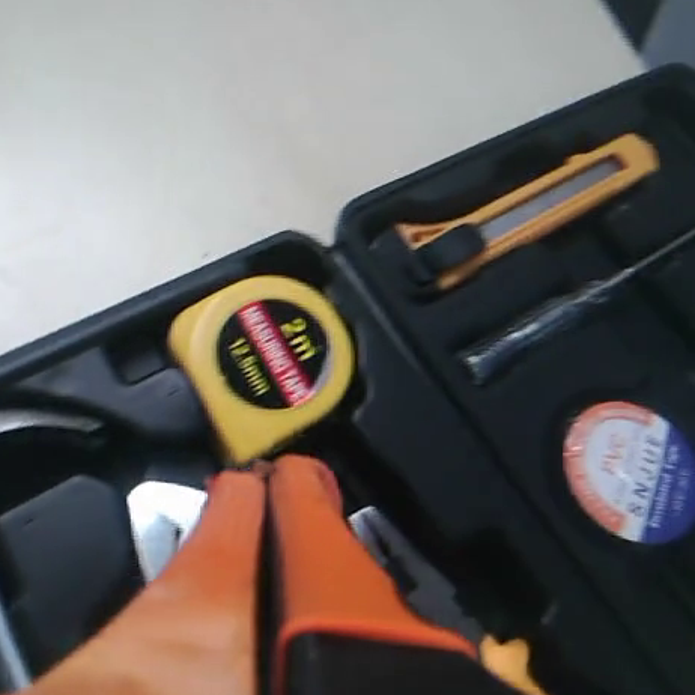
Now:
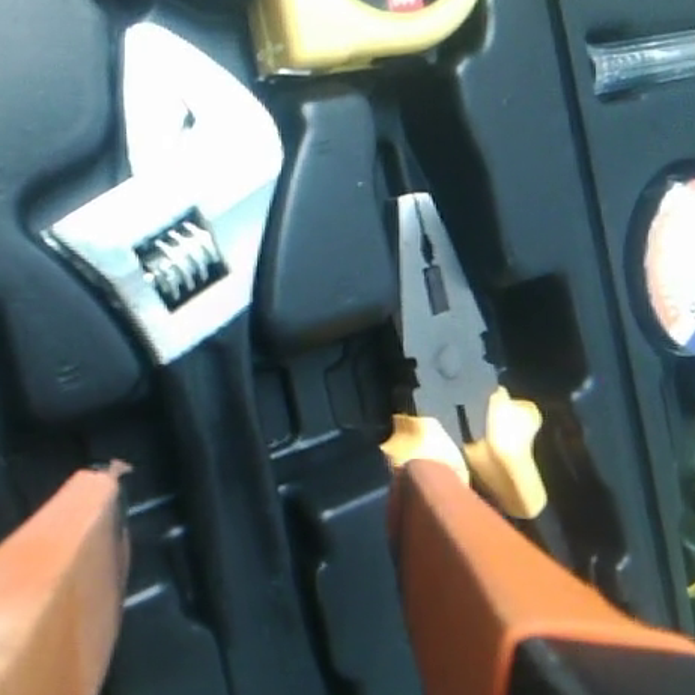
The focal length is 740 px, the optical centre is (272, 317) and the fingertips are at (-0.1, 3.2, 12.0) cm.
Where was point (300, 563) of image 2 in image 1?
out of view
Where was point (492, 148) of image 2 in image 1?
[398, 461]
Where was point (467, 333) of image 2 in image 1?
[441, 599]
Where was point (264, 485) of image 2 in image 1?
out of view
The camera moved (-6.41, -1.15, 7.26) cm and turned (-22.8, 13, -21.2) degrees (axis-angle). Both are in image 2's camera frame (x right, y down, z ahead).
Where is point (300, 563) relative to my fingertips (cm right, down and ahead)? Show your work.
Same point in image 1: out of view, so can't triangulate
Depth ≈ 15.1 cm
Right of the camera = (x - centre x) · depth / focal length = (300 - 272) · 15.1 / 740 = 0.6 cm
Down from the camera = (y - centre y) · depth / focal length = (563 - 317) · 15.1 / 740 = 5.0 cm
Offset = (right, down, depth) - fingertips = (0.6, 5.0, 15.1) - (-0.1, 3.2, 12.0) = (0.7, 1.8, 3.1) cm
Would closing now pinch that exact spot? no
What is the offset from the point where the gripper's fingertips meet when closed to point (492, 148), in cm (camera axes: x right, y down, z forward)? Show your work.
Same point in image 1: (398, 461)
Lens distortion: small
Corrected for the turn = (398, 461) rotated by (22.8, -13, 21.2) degrees = (225, 173)
Parallax in x = 225 - 492 = -267 px
Pixels from centre = 225 - 272 = -47 px
Depth = (focal length · move right - pixels from centre · move ahead) / parallax = (740 · (-6.41) - (-47) · 7.26) / (-267) = (-4743.4 - (-341.22)) / (-267) = -4402.18 / (-267) = 16.5 cm
Right of the camera = (x - centre x) · depth / focal length = (492 - 272) · 16.5 / 740 = 4.9 cm
Down from the camera = (y - centre y) · depth / focal length = (148 - 317) · 16.5 / 740 = -3.8 cm
Offset = (right, down, depth) - fingertips = (4.9, -3.8, 16.5) - (-0.1, 3.2, 12.0) = (5.0, -7.0, 4.5) cm
Would closing now pinch that exact spot? no
